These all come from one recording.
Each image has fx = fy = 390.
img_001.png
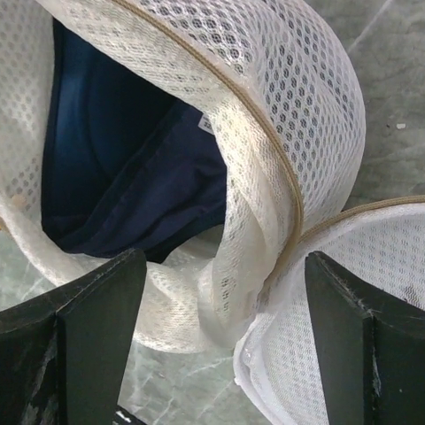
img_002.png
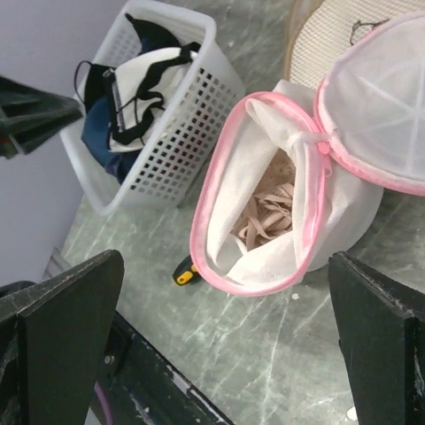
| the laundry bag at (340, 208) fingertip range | 0.148 m |
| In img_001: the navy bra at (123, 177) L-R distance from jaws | left by 0.056 m |
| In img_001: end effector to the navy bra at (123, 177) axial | 0.063 m |
